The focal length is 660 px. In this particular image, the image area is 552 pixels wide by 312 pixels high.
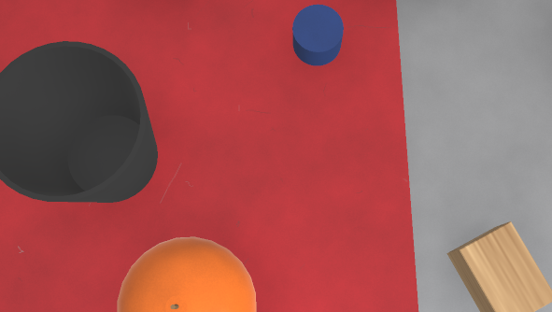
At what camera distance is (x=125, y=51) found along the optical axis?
0.465 meters

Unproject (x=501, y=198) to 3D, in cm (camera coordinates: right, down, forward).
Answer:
(15.0, 2.8, 43.7)

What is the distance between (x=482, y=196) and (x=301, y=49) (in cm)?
15.6

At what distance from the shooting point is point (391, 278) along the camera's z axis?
16.77 inches

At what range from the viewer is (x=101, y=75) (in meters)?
0.394

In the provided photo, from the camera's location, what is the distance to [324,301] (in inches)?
16.71

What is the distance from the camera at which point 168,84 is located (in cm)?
45.9

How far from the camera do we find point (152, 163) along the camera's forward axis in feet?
1.386

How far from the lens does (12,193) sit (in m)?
0.446

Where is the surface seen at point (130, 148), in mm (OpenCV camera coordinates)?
(-97, -5, 446)

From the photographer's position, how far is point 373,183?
0.439 metres

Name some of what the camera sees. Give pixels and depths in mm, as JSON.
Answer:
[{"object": "cup", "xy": [68, 126], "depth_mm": 438}, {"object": "block", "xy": [502, 276], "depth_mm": 392}, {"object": "cylinder", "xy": [318, 35], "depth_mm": 435}]
